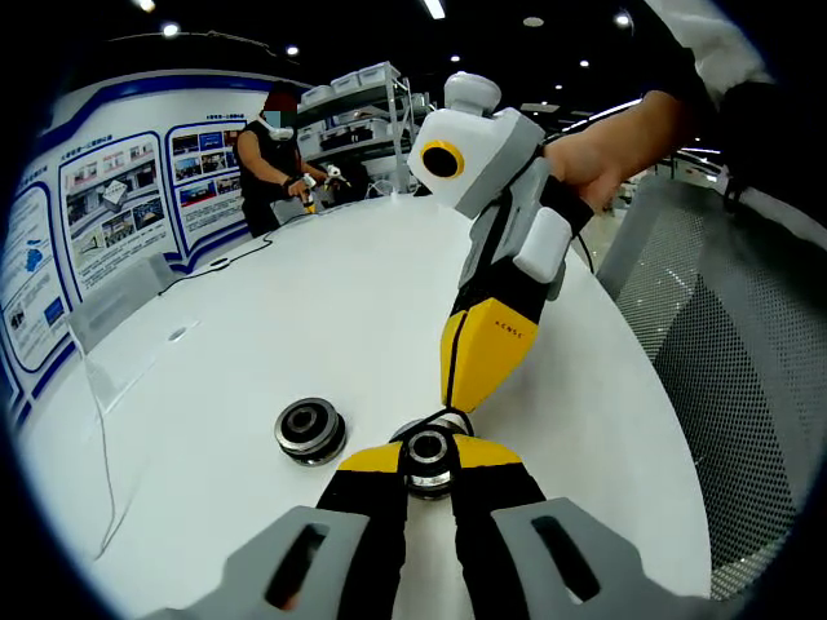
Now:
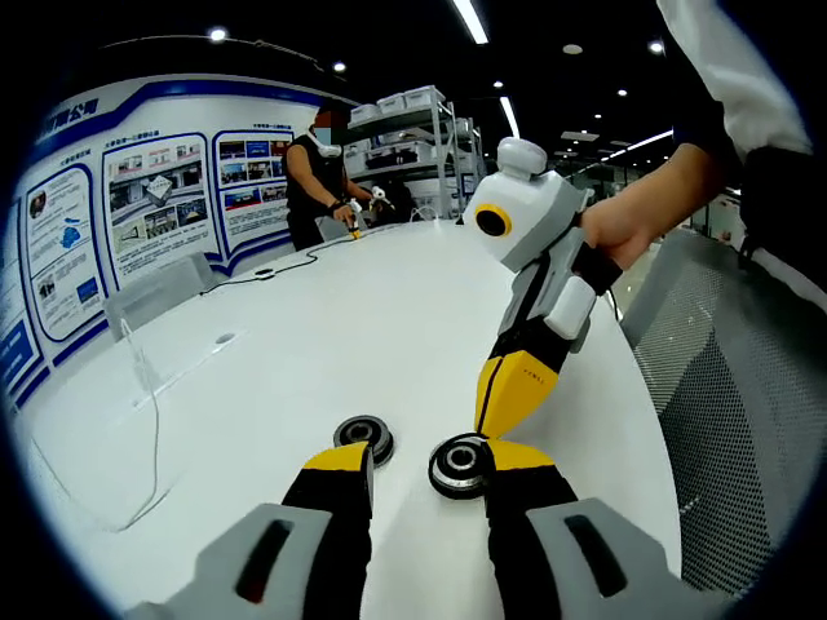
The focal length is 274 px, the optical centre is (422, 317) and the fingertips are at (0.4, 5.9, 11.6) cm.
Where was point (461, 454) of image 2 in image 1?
[427, 443]
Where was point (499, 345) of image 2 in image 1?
[461, 298]
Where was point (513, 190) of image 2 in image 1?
[464, 123]
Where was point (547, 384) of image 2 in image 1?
[525, 337]
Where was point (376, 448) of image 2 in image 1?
[322, 438]
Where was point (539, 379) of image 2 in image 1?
[515, 332]
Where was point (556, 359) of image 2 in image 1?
[533, 307]
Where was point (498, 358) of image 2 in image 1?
[461, 313]
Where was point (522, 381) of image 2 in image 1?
[495, 335]
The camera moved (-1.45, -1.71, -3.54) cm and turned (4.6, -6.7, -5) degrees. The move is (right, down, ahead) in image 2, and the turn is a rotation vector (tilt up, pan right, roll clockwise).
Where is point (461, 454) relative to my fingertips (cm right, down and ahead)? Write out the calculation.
Match in image 1: (427, 443)
Lens distortion: too large to triangulate
Depth ≈ 15.6 cm
Right of the camera ≈ 2.4 cm
Down from the camera ≈ 8.6 cm
Offset = (right, down, depth) − fingertips = (2.4, 8.6, 15.6) − (0.4, 5.9, 11.6) = (2.0, 2.7, 4.0) cm
Is that point where the fingertips would close? no
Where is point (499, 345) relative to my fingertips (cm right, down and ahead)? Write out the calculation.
Match in image 1: (461, 298)
Lens distortion: too large to triangulate
Depth ≈ 17.5 cm
Right of the camera = (x − centre x) × depth / focal length = (499 − 422) × 17.5 / 274 = 4.9 cm
Down from the camera = (y − centre y) × depth / focal length = (345 − 317) × 17.5 / 274 = 1.8 cm
Offset = (right, down, depth) − fingertips = (4.9, 1.8, 17.5) − (0.4, 5.9, 11.6) = (4.5, -4.1, 5.9) cm
Is that point where the fingertips would close? no
